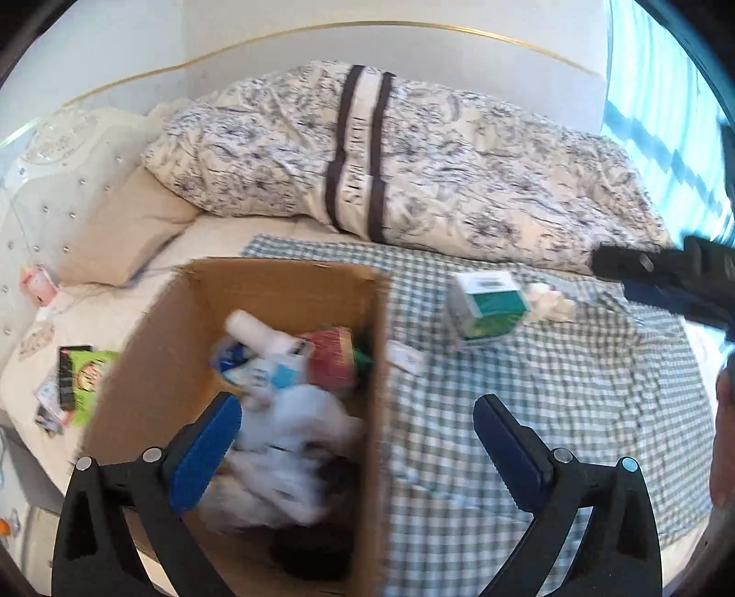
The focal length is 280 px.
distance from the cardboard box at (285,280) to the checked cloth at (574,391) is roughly 405 millimeters
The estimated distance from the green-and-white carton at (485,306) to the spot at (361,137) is 549 millimeters.
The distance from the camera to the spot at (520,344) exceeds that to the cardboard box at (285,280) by 92 millimeters.
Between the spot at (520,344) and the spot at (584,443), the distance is 179 millimeters.
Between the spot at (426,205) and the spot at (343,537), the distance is 518 millimeters.
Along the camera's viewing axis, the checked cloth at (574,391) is 301 millimeters out.
